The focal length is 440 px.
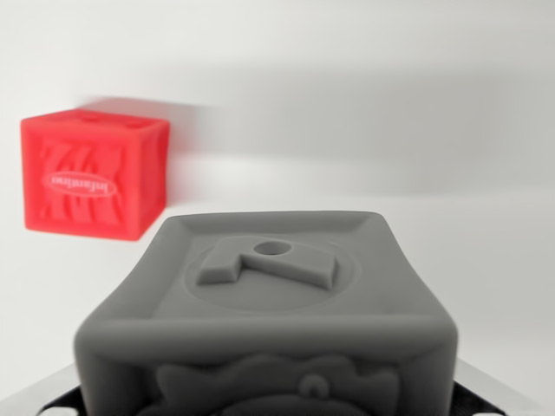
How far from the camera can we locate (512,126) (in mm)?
247

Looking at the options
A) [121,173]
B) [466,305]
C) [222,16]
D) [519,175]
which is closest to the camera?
[121,173]

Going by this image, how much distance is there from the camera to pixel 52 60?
238 millimetres

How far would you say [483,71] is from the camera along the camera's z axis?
23.8 cm

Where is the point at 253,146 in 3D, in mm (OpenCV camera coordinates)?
(-17, -36, 251)

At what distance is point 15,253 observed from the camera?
10.67 inches

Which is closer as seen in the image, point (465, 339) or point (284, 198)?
point (284, 198)

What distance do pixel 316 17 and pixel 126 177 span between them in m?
0.13

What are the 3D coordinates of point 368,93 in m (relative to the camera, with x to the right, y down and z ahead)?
(0.046, -0.064, 0.242)

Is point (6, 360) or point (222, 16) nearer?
point (222, 16)

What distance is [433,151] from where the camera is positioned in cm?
25.1

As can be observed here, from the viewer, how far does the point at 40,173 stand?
204 millimetres

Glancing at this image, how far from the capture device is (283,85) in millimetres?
241

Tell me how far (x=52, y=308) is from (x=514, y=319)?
0.29 meters

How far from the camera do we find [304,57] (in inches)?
9.34

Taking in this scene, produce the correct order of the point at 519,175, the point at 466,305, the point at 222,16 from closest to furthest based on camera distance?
the point at 222,16, the point at 519,175, the point at 466,305

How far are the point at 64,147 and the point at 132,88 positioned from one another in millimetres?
59

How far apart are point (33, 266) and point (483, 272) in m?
0.28

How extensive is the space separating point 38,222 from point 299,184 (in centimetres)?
13.6

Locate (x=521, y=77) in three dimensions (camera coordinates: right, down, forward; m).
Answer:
(0.128, -0.071, 0.239)

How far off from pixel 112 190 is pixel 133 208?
12 mm

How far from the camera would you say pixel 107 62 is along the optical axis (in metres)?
0.24

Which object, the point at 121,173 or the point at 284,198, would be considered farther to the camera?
the point at 284,198
